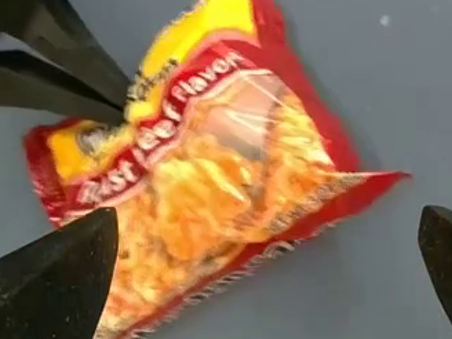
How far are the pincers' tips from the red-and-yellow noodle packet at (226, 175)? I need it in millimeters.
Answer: 44 millimeters
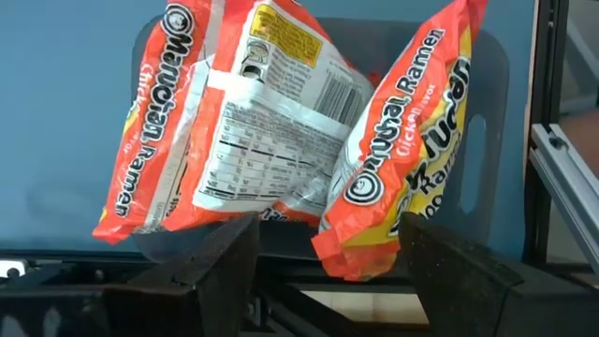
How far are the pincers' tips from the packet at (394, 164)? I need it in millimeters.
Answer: 34 millimeters
